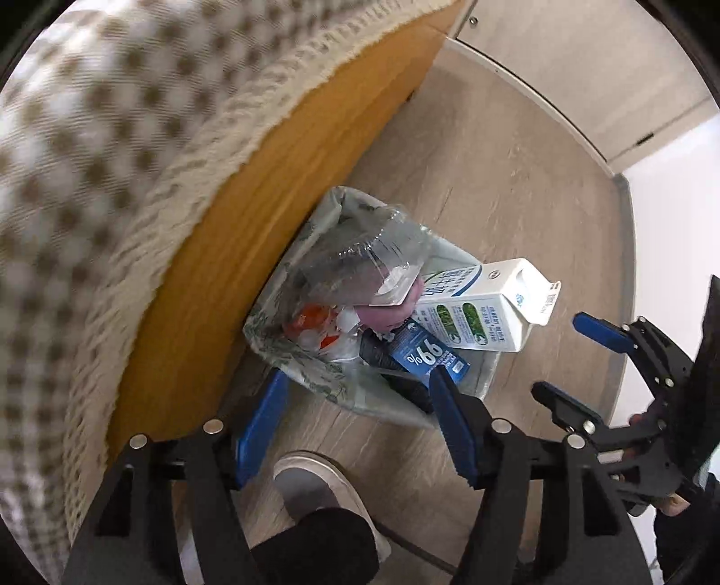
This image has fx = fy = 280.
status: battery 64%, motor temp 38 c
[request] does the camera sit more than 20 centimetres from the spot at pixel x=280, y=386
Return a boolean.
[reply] False
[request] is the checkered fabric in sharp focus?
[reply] no, it's a bit blurry
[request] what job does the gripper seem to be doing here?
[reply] it looks like it's dealing with the trash, maybe putting something in the bin or taking something out.
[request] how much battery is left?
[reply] 64%
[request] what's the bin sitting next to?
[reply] it's on the floor next to the wooden furniture with the checkered cover.
